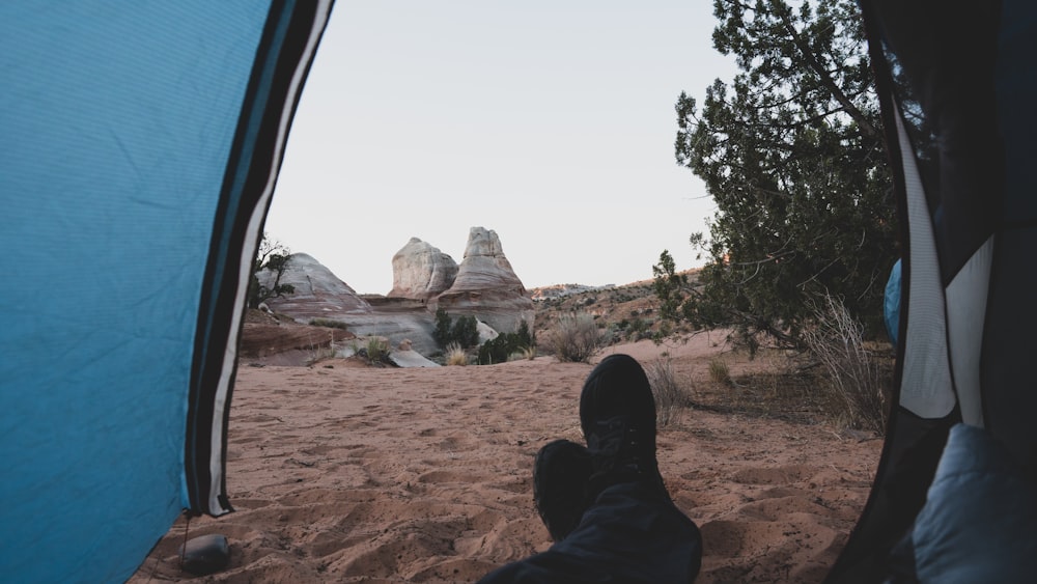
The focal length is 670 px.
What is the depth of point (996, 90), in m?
0.975
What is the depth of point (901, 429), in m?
1.095
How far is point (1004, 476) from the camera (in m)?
0.745
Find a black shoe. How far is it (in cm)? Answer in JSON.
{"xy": [620, 424], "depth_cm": 128.0}
